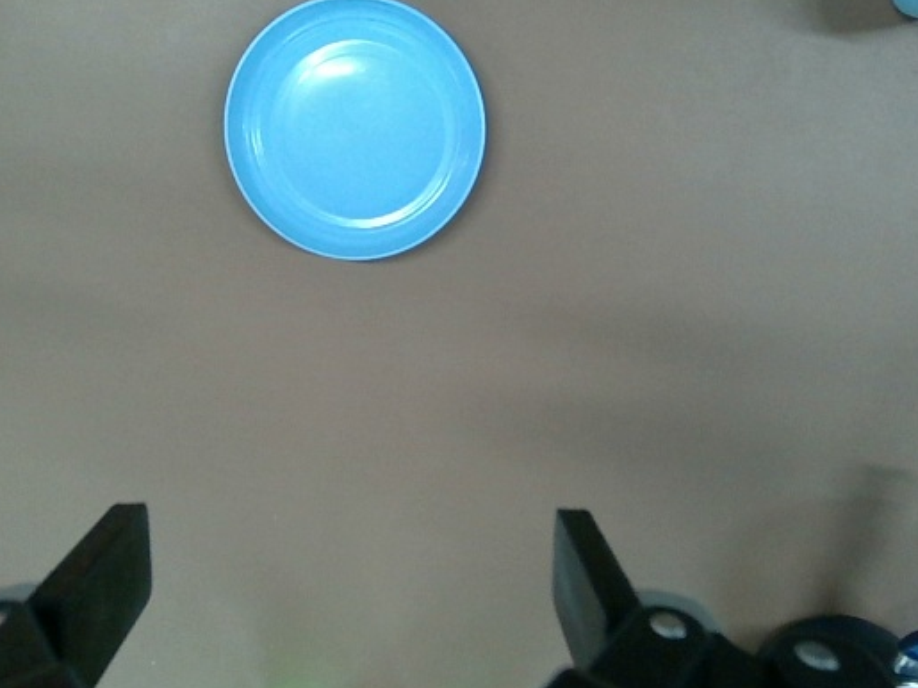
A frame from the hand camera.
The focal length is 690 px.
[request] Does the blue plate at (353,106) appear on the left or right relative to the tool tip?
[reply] Left
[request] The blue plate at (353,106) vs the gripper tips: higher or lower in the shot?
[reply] Higher
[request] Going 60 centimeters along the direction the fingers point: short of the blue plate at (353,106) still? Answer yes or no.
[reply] No
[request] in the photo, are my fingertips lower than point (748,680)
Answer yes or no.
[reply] No
